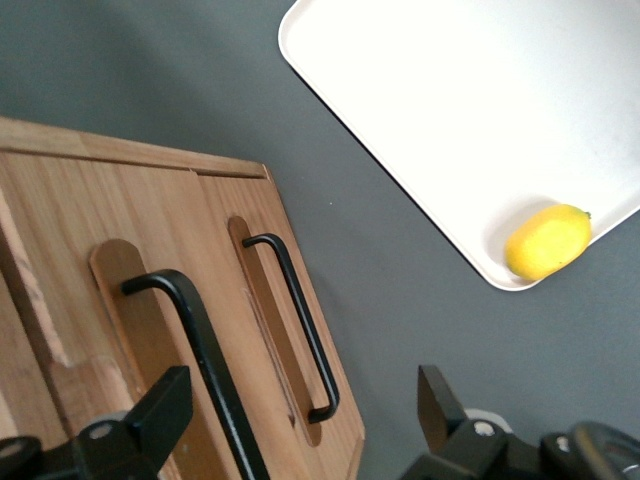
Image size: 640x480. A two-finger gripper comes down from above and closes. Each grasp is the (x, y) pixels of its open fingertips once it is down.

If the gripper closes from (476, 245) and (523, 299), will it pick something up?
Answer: No

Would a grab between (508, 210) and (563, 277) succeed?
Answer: Yes

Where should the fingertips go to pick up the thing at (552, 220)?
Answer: [[517, 212], [568, 266]]

